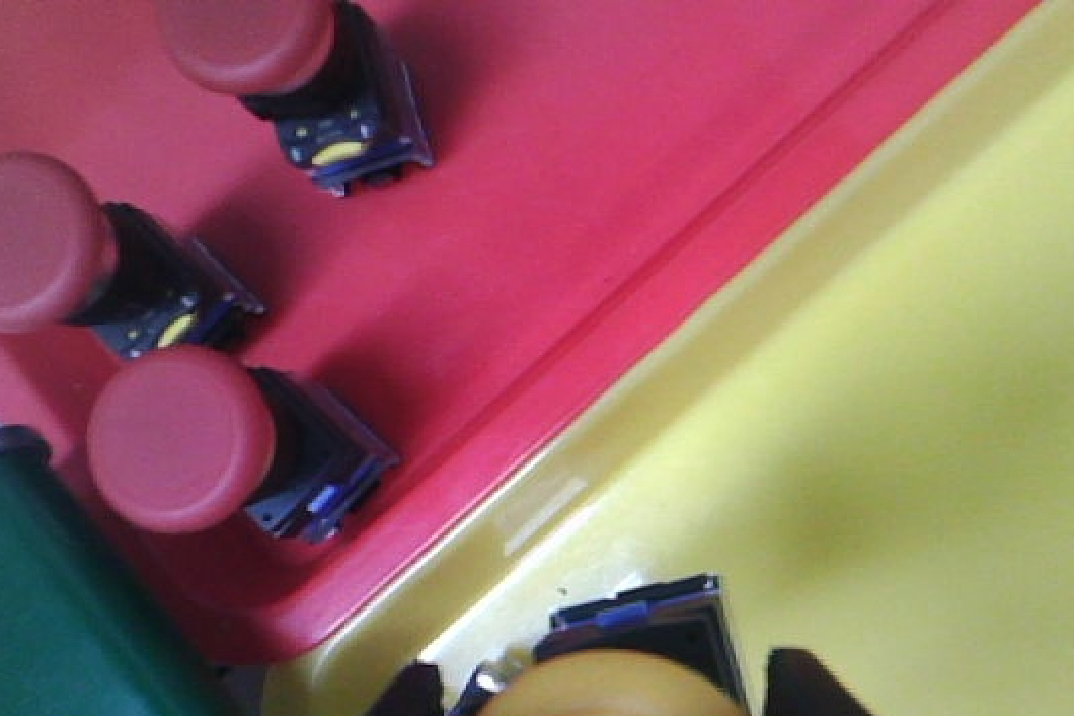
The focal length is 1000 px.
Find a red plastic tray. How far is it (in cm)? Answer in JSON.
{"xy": [629, 147], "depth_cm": 27.3}
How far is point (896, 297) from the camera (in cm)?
26.4
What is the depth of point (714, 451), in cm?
26.7
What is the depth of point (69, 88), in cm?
29.8
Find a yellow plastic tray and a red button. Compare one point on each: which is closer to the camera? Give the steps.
Yellow plastic tray: pixel (949, 437), depth ≈ 25.9 cm
Red button: pixel (183, 424), depth ≈ 20.2 cm
Comparison: 20.2 < 25.9
Closer to the camera: red button
